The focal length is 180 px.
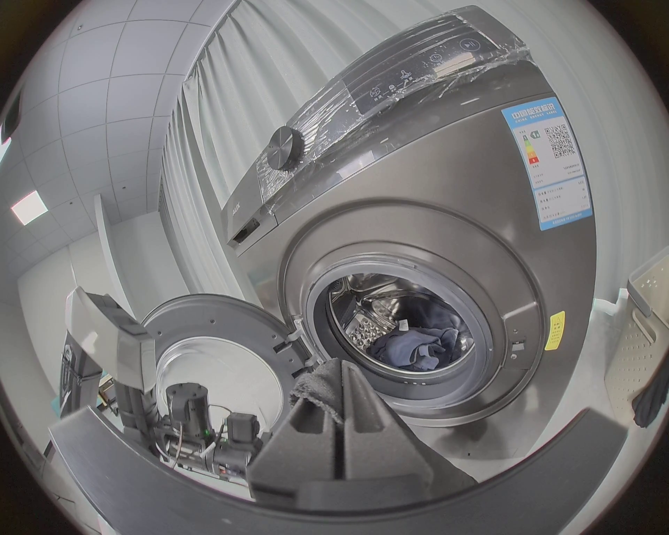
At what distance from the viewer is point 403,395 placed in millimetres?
316

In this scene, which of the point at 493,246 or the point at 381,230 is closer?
the point at 493,246

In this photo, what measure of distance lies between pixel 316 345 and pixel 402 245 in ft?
0.960

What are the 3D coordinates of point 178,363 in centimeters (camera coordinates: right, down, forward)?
(-33.9, 21.1, 28.5)

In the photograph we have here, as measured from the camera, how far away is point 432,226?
172mm

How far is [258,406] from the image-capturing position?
0.343 metres

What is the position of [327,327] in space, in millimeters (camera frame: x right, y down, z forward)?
(-18, 138, 396)

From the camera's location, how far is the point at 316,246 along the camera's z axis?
274 millimetres

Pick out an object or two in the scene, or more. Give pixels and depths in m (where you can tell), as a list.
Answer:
- round door (209,348): 0.312 m
- washing machine (432,175): 0.146 m
- dark cloth (652,403)
- grey garment (314,388)
- pale laundry basket (645,334)
- drum (363,307): 0.668 m

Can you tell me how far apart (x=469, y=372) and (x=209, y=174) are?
5.562 feet

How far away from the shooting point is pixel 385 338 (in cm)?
53.2

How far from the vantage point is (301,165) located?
20.8 cm

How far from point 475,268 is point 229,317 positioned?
1.342ft

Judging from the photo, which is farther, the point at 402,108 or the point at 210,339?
the point at 210,339

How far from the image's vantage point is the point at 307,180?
0.717 ft

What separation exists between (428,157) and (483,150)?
51 millimetres

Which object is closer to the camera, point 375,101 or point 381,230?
point 375,101

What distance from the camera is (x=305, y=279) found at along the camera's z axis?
319mm
